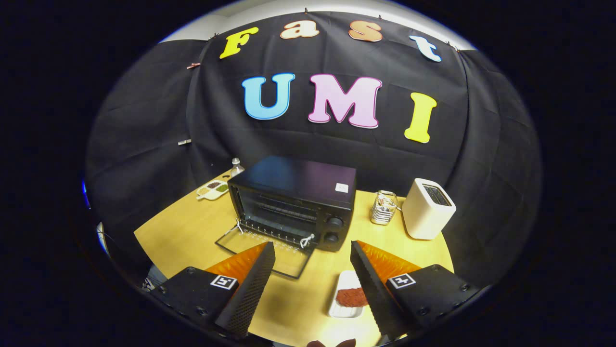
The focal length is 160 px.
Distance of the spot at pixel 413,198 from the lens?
0.47 m

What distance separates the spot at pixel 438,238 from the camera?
0.39 m

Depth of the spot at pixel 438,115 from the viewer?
0.55 m

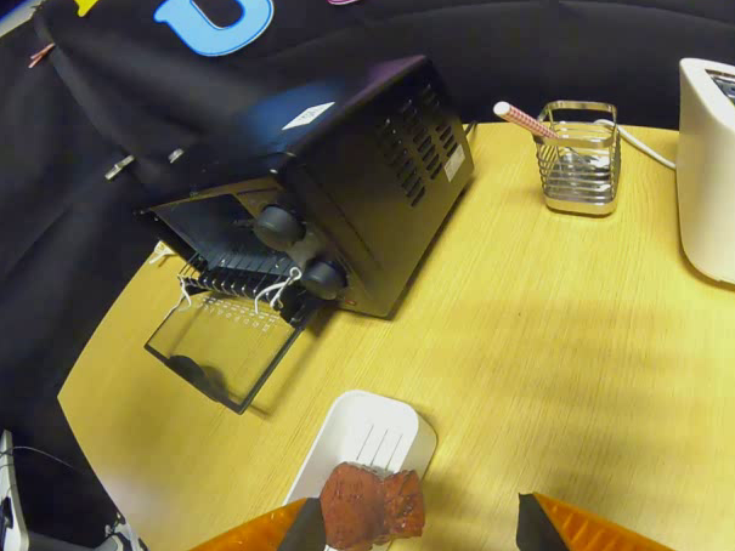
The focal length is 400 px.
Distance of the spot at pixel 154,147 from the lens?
1.08 m

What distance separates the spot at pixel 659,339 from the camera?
0.23 m

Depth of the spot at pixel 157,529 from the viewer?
0.31 m

